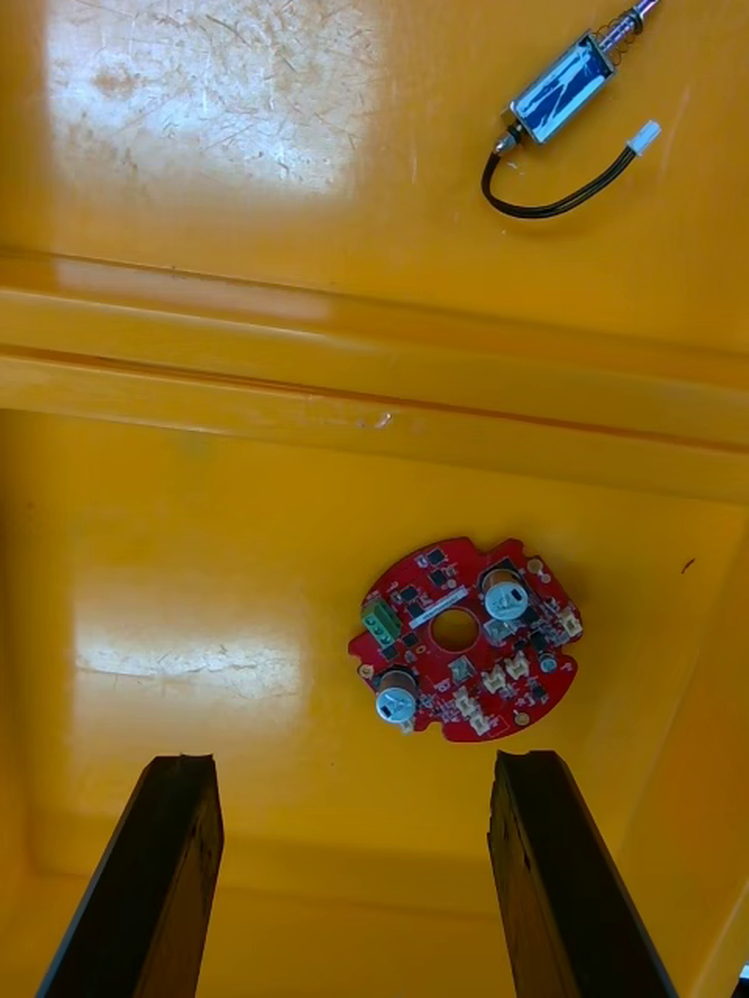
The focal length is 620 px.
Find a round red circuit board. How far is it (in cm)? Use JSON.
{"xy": [514, 674], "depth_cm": 25.2}
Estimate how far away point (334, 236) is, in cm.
21.0
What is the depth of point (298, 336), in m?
0.159
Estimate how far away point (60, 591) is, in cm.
26.1
